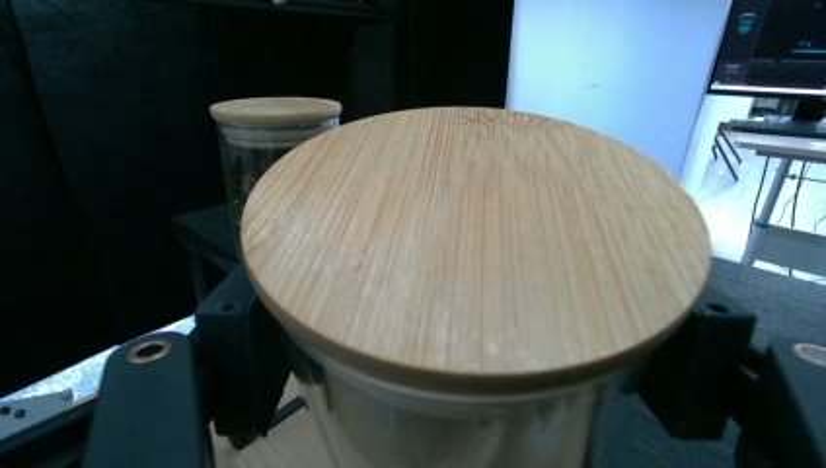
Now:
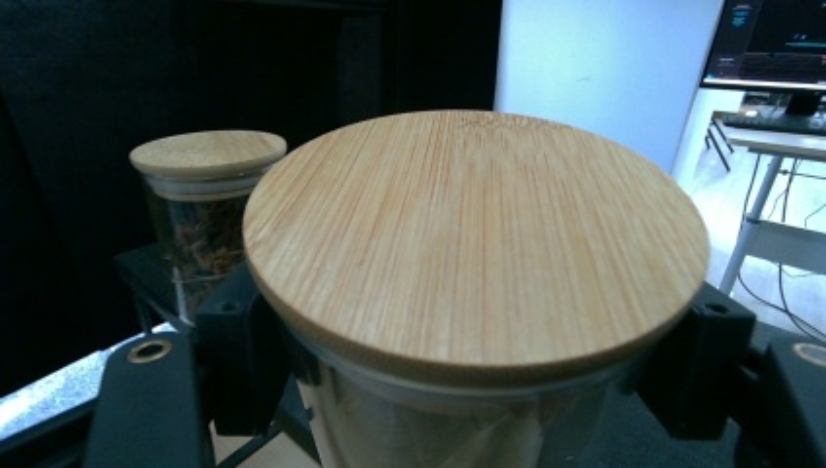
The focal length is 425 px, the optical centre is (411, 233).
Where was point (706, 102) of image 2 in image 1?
[713, 109]
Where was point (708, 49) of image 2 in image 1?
[714, 56]
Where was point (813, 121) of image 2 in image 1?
[820, 126]
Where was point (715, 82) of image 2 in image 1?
[722, 89]
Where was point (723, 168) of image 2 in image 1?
[731, 178]
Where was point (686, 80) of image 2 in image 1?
[693, 87]
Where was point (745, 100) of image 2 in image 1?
[752, 111]
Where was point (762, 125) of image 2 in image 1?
[770, 129]
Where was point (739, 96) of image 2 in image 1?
[746, 103]
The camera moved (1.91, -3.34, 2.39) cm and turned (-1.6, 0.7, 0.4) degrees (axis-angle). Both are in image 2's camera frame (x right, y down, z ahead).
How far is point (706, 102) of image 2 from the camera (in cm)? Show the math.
In image 1: (713, 109)
Lens distortion: small
Without the rotation = (713, 109) rotated by (1.6, -0.7, -0.4) degrees = (707, 95)
Disparity in y = 95 − 102 = -7 px, too small to triangulate
Depth ≈ 153.0 cm
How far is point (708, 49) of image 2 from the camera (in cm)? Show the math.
In image 1: (714, 56)
Lens distortion: small
Without the rotation = (714, 56) rotated by (1.6, -0.7, -0.4) degrees = (709, 41)
Disparity in y = 41 − 49 = -8 px, too small to triangulate
Depth ≈ 134.3 cm
